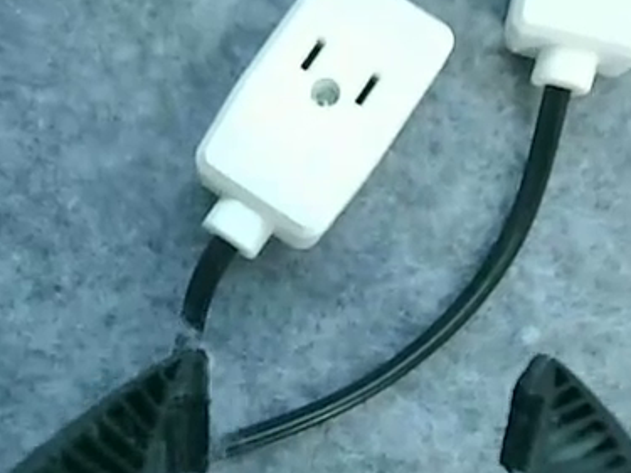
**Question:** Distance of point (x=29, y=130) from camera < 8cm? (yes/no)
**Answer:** No.

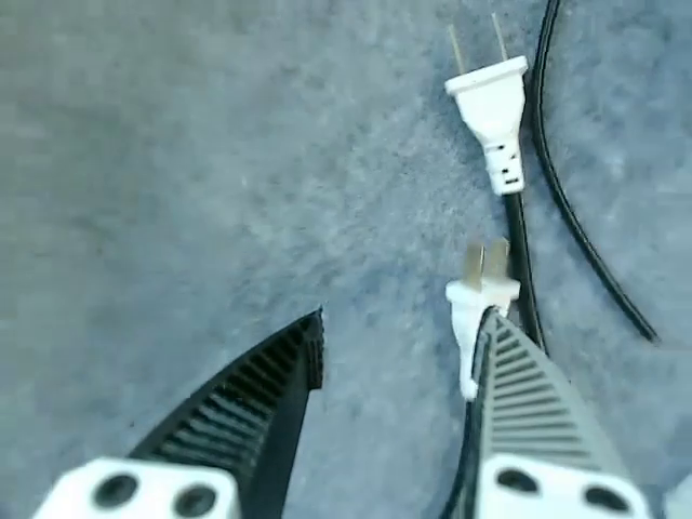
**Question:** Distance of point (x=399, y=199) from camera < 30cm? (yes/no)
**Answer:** Yes.

